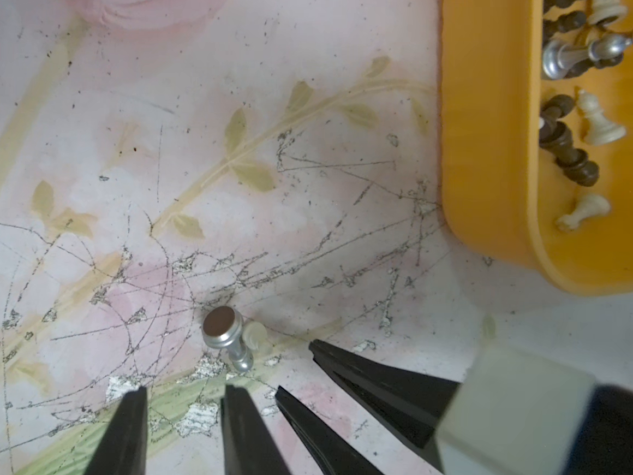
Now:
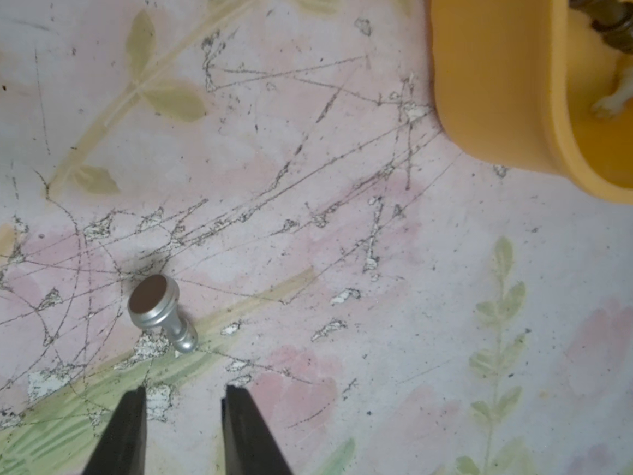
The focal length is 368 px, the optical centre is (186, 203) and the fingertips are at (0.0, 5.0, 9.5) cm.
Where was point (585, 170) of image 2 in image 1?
[550, 266]
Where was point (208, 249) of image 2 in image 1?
[263, 292]
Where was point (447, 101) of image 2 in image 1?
[449, 201]
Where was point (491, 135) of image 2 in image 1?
[481, 230]
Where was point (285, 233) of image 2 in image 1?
[322, 288]
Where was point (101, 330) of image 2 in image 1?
[172, 348]
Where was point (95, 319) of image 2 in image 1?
[169, 338]
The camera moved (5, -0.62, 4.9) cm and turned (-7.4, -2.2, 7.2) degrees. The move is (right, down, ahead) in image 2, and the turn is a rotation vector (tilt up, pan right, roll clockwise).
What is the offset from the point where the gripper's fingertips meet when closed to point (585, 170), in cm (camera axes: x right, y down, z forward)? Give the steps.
Match in image 1: (550, 266)
Lens distortion: small
With the camera's turn undone = (550, 266) rotated by (7.4, 2.2, -7.2) degrees = (579, 171)
Parallax in x = 579 - 585 = -6 px, too small to triangulate
Depth ≈ 13.2 cm
Right of the camera = (x - centre x) · depth / focal length = (585 - 186) · 13.2 / 368 = 14.3 cm
Down from the camera = (y - centre y) · depth / focal length = (170 - 203) · 13.2 / 368 = -1.2 cm
Offset = (right, down, depth) - fingertips = (14.3, -1.2, 13.2) - (0.0, 5.0, 9.5) = (14.3, -6.2, 3.7) cm
Between the fingers? no
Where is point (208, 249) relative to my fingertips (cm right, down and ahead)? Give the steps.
Match in image 1: (263, 292)
Lens distortion: small
With the camera's turn undone = (263, 292) rotated by (7.4, 2.2, -7.2) degrees = (284, 233)
Parallax in x = 284 - 208 = 76 px
Pixels from centre = 284 - 186 = 98 px
Depth = (focal length · move right - pixels from centre · move ahead) / parallax = (368 · 5 - 98 · 4.9) / 76 = (1840 - 480.2) / 76 = 1359.8 / 76 = 17.9 cm
Right of the camera = (x - centre x) · depth / focal length = (208 - 186) · 17.9 / 368 = 1.1 cm
Down from the camera = (y - centre y) · depth / focal length = (249 - 203) · 17.9 / 368 = 2.2 cm
Offset = (right, down, depth) - fingertips = (1.1, 2.2, 17.9) - (0.0, 5.0, 9.5) = (1.1, -2.8, 8.4) cm
Between the fingers? no
